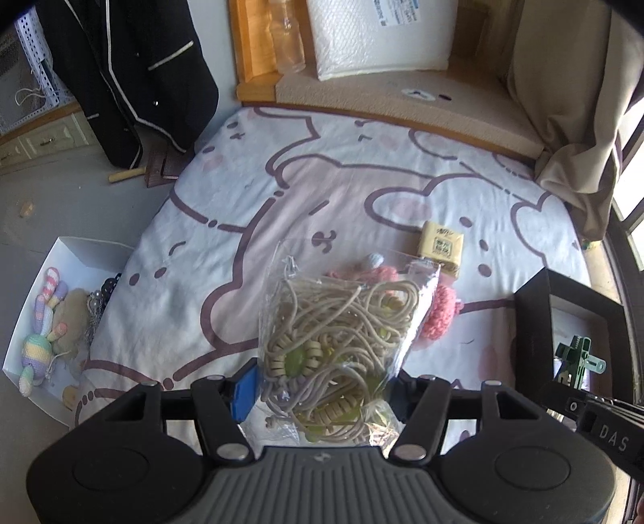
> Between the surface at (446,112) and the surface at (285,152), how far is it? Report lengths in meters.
about 0.307 meters
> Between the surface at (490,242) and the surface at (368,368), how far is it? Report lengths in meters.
about 0.352 meters
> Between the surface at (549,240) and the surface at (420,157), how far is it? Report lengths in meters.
about 0.266 meters
